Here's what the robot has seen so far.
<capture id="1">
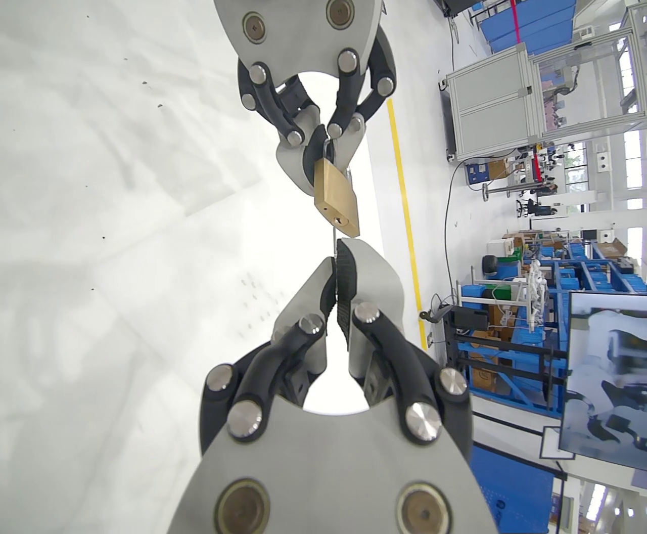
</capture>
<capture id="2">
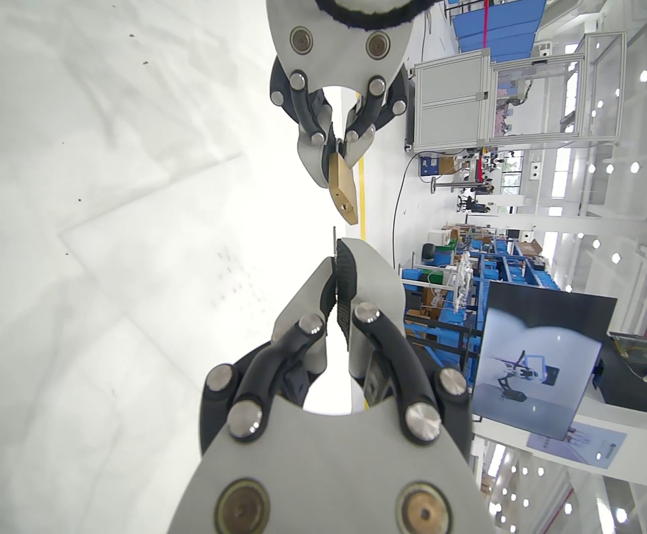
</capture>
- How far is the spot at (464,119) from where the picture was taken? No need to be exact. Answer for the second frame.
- 2.5 m
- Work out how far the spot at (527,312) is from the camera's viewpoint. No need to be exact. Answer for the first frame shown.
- 2.4 m
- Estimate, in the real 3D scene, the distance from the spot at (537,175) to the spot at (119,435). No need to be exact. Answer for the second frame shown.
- 8.1 m
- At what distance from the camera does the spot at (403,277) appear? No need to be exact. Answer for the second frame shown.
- 3.2 m
